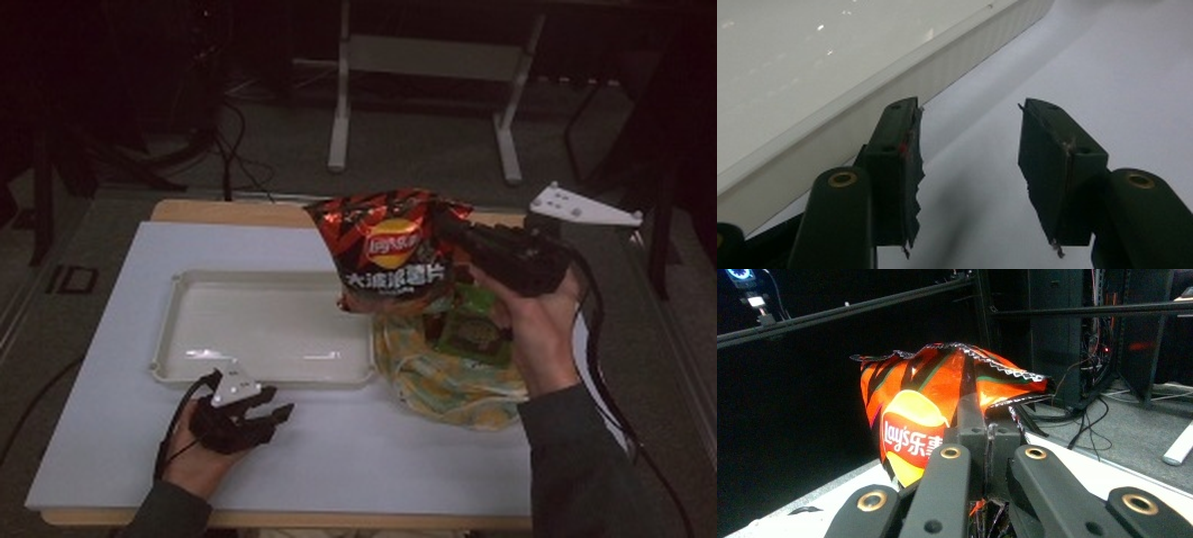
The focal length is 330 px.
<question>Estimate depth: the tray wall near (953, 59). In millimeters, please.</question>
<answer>Approximately 136 mm</answer>
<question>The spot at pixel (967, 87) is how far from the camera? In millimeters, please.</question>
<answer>Approximately 156 mm</answer>
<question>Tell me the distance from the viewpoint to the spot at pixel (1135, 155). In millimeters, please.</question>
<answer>Approximately 150 mm</answer>
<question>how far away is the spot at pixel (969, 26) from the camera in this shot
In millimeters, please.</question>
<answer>Approximately 123 mm</answer>
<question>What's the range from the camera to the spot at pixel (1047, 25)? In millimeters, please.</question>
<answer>Approximately 184 mm</answer>
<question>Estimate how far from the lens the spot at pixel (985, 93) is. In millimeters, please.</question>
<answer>Approximately 155 mm</answer>
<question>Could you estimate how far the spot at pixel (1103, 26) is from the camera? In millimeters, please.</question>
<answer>Approximately 189 mm</answer>
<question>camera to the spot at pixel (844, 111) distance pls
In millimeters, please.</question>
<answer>Approximately 100 mm</answer>
